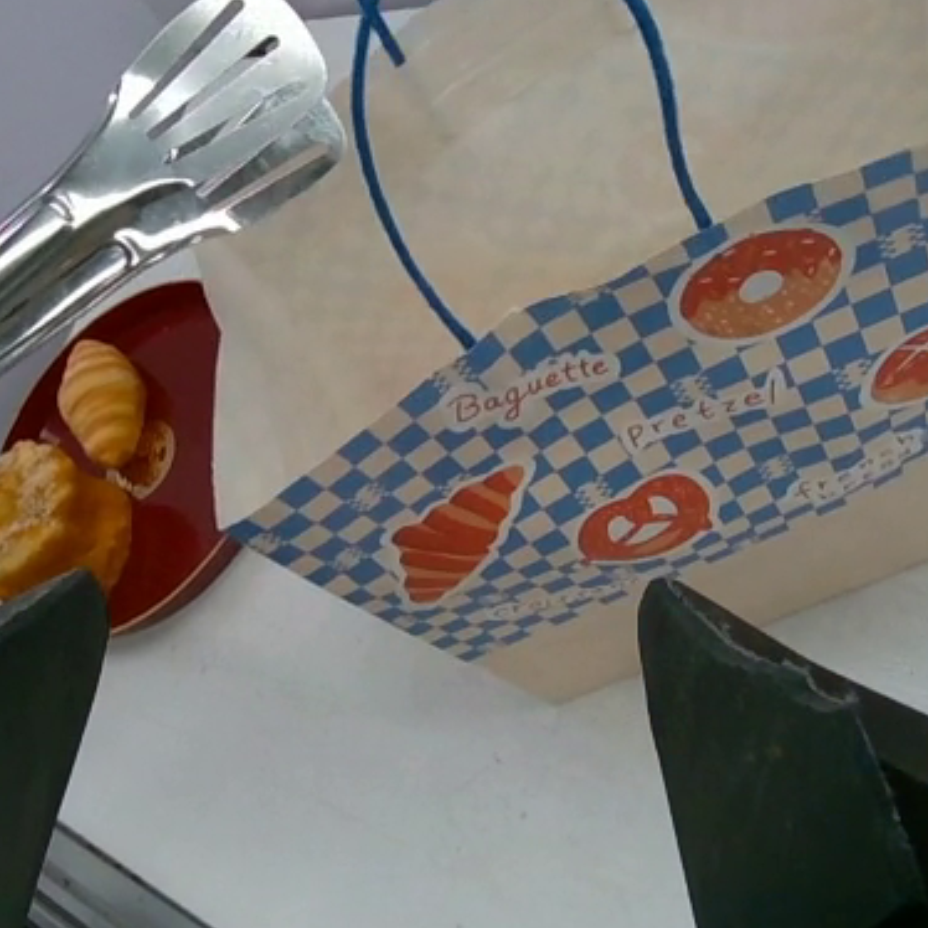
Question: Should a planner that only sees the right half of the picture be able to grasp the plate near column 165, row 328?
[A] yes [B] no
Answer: [B] no

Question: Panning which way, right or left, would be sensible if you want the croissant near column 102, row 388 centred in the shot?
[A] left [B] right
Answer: [A] left

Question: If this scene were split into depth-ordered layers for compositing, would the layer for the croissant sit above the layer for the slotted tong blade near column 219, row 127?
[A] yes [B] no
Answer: [B] no

